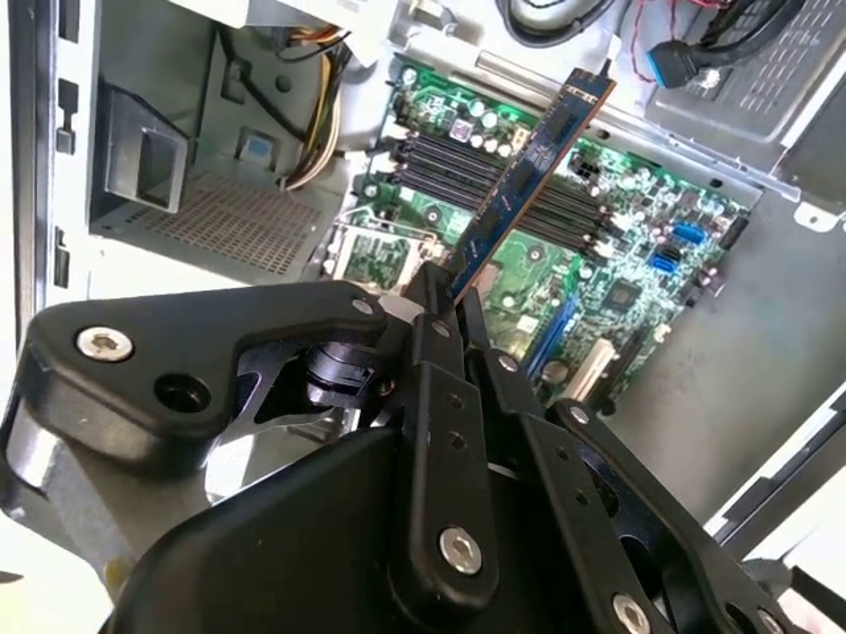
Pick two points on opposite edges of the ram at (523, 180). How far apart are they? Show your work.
True size ≈ 6.8 cm
Edge pixels: (451, 287), (596, 74)
Apparent size = √((596 − 451)² + (287 − 74)²) = 258 px
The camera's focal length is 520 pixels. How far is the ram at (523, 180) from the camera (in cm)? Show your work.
Depth = focal length × true size / apparent size = 520 × 6.8 / 258 = 13.7 cm
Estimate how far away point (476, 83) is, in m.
0.31
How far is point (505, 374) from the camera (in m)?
0.12
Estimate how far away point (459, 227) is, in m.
0.35
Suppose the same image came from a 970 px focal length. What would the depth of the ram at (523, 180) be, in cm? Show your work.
Depth = focal length × true size / apparent size = 970 × 6.8 / 258 = 25.6 cm
